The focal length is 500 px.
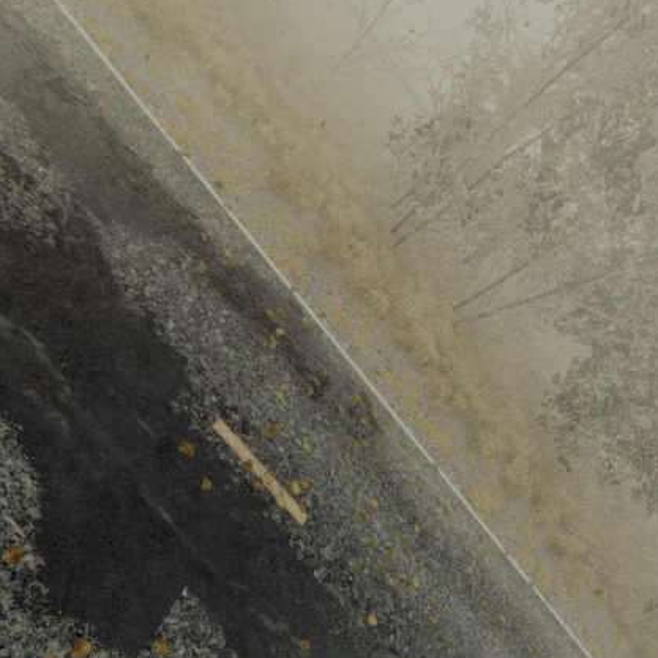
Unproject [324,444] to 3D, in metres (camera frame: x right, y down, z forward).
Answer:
(-0.07, 1.56, 6.58)

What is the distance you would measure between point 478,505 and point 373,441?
11.1 feet

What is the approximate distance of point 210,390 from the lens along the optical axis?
5.50 metres

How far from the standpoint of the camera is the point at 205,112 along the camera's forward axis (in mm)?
10100

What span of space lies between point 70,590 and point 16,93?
541 cm

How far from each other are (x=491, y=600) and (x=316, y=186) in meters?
9.13

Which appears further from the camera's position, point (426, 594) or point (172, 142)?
point (172, 142)

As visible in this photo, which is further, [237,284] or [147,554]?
[237,284]

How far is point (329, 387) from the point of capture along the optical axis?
7.55 metres

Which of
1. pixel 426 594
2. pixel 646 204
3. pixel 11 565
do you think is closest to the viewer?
pixel 11 565

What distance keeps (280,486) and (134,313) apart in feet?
8.05

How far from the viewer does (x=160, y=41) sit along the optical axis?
10102 mm

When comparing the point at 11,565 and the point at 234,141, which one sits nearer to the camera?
the point at 11,565

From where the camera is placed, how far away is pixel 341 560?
5.53 m

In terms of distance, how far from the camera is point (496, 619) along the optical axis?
745 cm

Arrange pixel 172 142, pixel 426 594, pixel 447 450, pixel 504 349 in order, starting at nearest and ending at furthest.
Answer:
pixel 426 594
pixel 172 142
pixel 447 450
pixel 504 349

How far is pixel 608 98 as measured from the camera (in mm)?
10275

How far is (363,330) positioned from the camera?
9931 mm

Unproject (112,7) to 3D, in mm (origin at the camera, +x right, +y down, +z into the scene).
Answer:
(-3776, -5476, 9378)

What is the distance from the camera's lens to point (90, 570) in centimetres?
349

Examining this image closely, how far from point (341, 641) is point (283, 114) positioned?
11.9 m

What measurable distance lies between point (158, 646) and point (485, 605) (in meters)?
5.66

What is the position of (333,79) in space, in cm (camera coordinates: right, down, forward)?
(8, -800, 1787)
